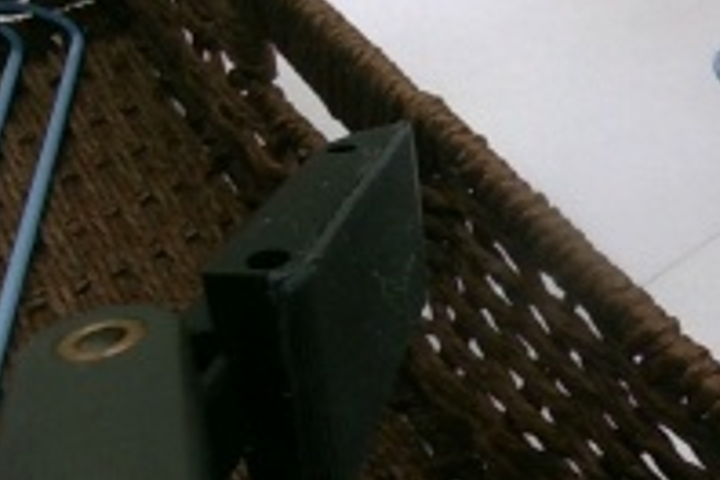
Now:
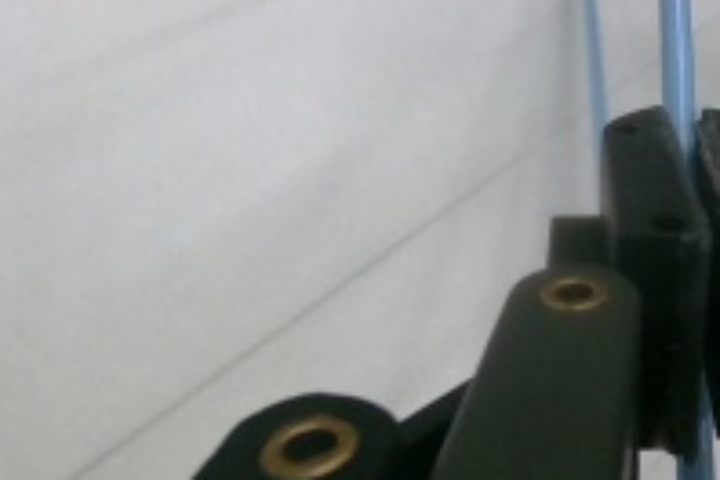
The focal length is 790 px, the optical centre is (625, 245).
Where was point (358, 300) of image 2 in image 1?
out of view
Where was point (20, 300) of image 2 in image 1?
[660, 172]
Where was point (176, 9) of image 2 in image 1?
[685, 48]
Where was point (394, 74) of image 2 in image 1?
out of view
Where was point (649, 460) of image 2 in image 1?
out of view
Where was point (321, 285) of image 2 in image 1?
out of view
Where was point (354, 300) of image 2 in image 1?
out of view
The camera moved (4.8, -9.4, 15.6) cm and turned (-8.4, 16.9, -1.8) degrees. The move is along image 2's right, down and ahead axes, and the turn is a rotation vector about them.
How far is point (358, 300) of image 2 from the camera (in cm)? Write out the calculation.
In image 1: out of view, so can't triangulate
Estimated depth ≈ 20.2 cm
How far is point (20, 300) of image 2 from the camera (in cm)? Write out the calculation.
In image 1: (660, 172)
Lens distortion: too large to triangulate
Estimated depth ≈ 16.8 cm
